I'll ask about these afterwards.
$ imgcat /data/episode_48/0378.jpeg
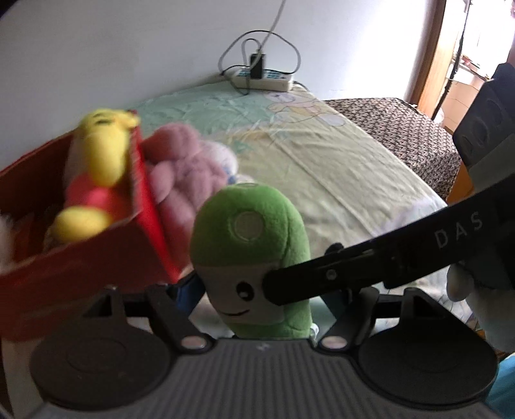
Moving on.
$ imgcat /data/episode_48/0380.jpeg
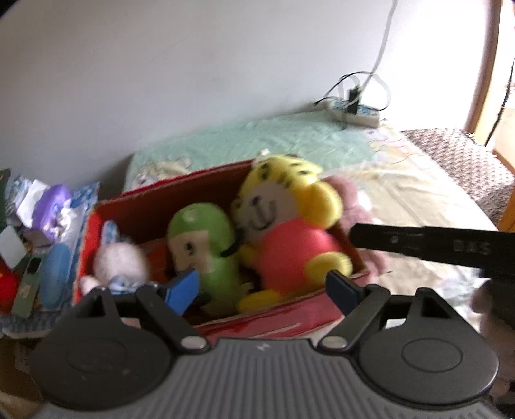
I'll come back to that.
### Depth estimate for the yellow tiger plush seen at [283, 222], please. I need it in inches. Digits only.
9.5

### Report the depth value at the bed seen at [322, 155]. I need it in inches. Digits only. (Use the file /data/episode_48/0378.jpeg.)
16.2

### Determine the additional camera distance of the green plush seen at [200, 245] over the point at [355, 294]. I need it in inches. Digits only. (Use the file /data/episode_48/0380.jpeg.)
5.5

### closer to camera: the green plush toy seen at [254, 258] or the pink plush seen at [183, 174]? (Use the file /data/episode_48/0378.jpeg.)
green plush toy

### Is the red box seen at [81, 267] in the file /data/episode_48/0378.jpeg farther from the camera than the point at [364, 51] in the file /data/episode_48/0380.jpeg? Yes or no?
no

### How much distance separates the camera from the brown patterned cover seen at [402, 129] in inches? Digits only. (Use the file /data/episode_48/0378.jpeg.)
31.6

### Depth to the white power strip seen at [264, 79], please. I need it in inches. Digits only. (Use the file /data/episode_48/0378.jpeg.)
22.6

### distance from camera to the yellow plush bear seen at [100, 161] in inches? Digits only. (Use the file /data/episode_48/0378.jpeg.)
5.9

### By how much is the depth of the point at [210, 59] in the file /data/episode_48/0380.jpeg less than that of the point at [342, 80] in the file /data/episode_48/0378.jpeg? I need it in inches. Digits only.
13.3

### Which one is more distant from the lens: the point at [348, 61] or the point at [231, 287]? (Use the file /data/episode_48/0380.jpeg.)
point at [348, 61]

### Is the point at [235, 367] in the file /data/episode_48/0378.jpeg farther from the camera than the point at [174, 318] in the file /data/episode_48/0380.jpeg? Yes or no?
no

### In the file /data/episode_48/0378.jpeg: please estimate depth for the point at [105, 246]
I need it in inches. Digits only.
5.4

